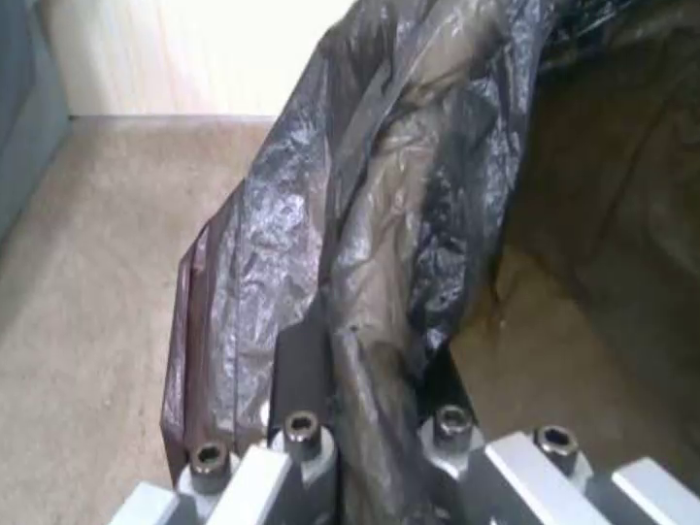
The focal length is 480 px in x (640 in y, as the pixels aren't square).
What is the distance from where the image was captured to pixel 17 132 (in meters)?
0.609

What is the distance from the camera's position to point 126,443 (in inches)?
17.16

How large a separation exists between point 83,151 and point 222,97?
231 millimetres

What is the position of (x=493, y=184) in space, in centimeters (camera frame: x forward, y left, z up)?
(12.4, -3.6, 1.4)

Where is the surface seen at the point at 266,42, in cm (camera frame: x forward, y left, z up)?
(73.1, 12.9, 25.1)

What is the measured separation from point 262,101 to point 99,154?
267 millimetres

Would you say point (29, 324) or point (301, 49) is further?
point (301, 49)

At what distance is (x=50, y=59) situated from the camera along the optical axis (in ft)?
2.296

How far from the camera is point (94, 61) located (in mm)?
732

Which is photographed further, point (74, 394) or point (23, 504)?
point (74, 394)

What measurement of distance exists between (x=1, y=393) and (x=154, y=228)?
23.7 centimetres

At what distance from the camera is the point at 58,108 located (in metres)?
0.733

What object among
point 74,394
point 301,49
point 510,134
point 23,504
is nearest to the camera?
point 510,134

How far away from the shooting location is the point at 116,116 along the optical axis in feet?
2.594

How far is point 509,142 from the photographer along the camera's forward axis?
125 millimetres

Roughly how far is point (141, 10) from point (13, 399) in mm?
454

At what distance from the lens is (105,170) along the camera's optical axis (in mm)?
702

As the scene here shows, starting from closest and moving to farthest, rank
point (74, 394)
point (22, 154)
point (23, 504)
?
point (23, 504) < point (74, 394) < point (22, 154)

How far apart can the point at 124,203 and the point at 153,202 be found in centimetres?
4.2

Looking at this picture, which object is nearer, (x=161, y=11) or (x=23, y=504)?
(x=23, y=504)

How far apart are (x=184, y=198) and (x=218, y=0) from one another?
0.730 ft

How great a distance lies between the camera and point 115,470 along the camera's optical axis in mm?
419

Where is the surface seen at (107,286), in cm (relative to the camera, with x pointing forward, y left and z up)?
(55.9, 29.8, -2.2)
